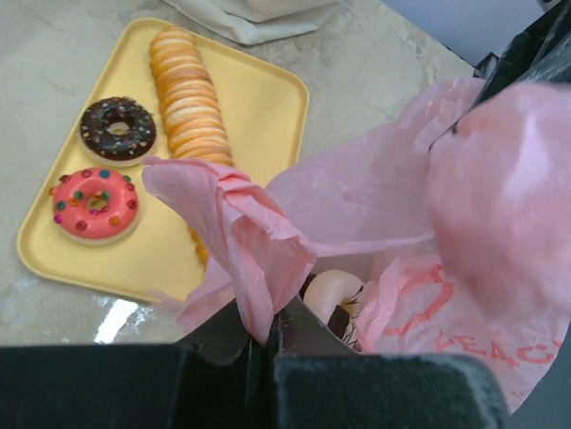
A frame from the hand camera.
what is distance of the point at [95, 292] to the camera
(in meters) The range from the camera to the point at [95, 292] is 0.313 m.
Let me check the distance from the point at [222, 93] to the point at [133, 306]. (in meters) As the crow flies, the point at [222, 93] to the point at [133, 306] is 0.250 m.
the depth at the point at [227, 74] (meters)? The camera is separated from the point at [227, 74] by 0.437 m.
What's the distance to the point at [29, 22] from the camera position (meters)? The image puts the point at [29, 22] at a depth of 0.382 m.
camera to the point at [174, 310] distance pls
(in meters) The distance from the camera to the point at [174, 310] is 0.328 m.
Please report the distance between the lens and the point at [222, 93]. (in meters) In camera coordinates, the point at [222, 93] has a depth of 0.425 m.
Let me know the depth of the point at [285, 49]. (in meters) From the viewpoint of this photo, the point at [285, 49] is 0.489 m away.
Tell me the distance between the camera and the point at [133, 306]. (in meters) Relative to the camera, the point at [133, 306] sits at a depth of 0.319 m.
